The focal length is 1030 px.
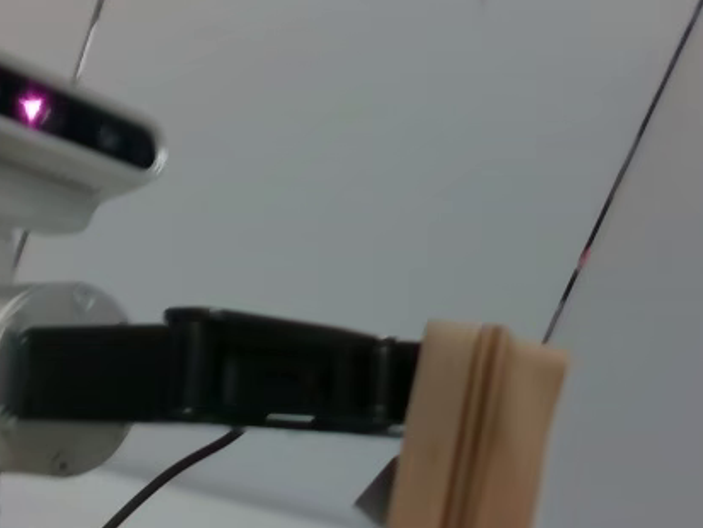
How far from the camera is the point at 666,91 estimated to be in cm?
70.1

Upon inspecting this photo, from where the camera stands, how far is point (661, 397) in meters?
0.681

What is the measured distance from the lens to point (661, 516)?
0.662m

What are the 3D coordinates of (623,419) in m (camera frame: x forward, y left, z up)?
(0.700, -0.187, -0.107)

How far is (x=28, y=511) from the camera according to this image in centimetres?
70.6

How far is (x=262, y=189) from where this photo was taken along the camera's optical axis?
0.737 meters

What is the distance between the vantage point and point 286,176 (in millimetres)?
733

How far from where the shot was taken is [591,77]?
2.315 feet

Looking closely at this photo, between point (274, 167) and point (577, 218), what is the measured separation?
21.9cm

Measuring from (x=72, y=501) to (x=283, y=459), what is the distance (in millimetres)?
165

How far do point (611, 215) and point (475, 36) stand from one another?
6.23 inches

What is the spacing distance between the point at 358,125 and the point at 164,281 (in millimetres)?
182

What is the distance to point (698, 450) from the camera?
2.137ft

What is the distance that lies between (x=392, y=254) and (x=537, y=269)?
0.106 metres

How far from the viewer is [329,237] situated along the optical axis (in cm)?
74.6

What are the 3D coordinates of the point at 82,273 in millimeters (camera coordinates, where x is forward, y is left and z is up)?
(747, 192, -7)

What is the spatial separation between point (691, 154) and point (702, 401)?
0.166 m

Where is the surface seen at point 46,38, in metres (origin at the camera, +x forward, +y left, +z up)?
(0.693, 0.199, 0.148)
